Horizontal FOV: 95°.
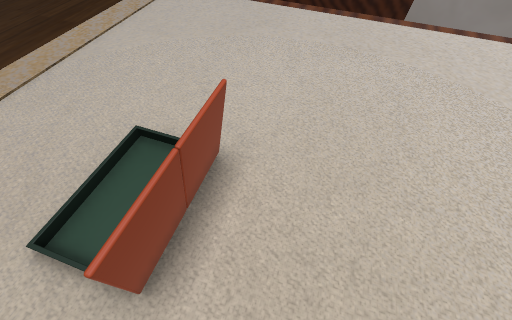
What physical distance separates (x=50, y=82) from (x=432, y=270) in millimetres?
624

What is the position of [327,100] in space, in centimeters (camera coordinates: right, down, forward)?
(12.3, -10.3, 40.5)

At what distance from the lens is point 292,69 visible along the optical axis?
45.8 cm

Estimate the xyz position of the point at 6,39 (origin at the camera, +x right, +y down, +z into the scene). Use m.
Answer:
(-2.053, -0.992, 1.931)

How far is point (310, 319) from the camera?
21.7 centimetres

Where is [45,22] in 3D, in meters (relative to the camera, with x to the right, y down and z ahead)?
(-1.906, -1.245, 2.124)

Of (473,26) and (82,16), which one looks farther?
(82,16)

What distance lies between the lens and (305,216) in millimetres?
277

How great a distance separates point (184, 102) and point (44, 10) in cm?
300.8

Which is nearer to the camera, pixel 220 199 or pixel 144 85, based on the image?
pixel 220 199

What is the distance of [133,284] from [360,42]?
60.1cm

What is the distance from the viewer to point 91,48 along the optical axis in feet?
1.583

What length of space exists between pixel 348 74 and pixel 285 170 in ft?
0.871

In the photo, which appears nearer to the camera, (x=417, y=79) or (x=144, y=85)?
(x=144, y=85)

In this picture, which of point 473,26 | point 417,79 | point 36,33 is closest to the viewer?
point 417,79

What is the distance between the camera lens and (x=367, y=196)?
0.968 feet

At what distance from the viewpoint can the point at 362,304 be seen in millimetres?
225

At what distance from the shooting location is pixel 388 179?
1.021 ft

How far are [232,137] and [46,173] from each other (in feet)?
0.802

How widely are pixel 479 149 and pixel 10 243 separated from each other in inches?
23.96

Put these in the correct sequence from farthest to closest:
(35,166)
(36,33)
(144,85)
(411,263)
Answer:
(36,33)
(144,85)
(35,166)
(411,263)

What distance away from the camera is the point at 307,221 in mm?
273

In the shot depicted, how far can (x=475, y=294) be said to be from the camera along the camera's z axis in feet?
0.763
